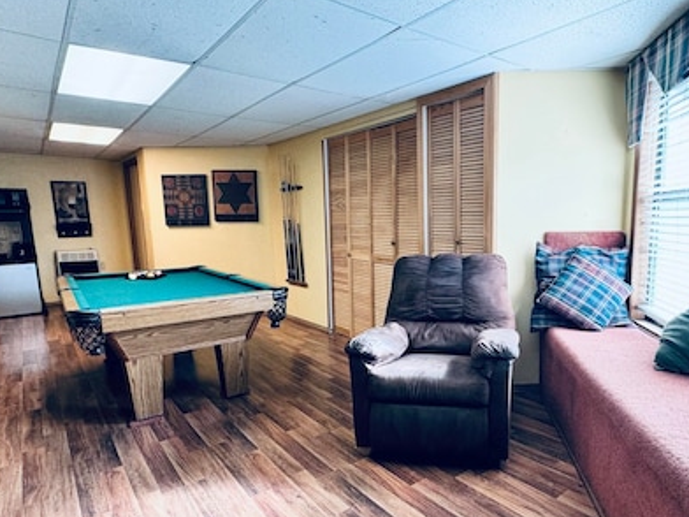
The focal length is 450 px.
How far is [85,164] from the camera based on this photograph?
754 cm

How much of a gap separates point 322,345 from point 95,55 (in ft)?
9.49

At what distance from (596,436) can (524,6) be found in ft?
6.29

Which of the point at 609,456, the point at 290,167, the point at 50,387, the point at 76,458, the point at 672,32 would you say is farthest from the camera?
the point at 290,167

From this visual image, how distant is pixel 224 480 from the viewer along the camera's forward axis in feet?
7.38

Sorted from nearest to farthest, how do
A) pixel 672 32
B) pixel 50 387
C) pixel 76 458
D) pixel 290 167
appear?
pixel 672 32, pixel 76 458, pixel 50 387, pixel 290 167

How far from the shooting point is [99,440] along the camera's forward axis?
2.81 meters

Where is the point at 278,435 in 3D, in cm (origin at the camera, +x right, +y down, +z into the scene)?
(-35, 105, 267)

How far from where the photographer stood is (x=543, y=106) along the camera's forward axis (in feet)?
9.22

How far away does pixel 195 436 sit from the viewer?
2745 millimetres

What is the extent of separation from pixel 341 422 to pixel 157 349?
1.21 metres

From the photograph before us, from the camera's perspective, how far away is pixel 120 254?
7.77 metres

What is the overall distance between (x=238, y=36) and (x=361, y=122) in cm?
198

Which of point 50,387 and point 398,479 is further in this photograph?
point 50,387

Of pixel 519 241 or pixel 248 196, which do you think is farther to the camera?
pixel 248 196

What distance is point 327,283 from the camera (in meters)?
5.08

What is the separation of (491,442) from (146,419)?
7.02 feet

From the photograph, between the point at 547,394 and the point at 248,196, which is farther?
the point at 248,196

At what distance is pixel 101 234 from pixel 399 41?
21.4ft

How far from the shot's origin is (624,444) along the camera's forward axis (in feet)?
4.50

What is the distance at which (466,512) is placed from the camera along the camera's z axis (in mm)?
1775

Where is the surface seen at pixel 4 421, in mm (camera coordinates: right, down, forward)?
(-2063, 1042, 3191)

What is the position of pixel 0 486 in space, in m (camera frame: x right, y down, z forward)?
(-1.58, 1.10, 2.40)
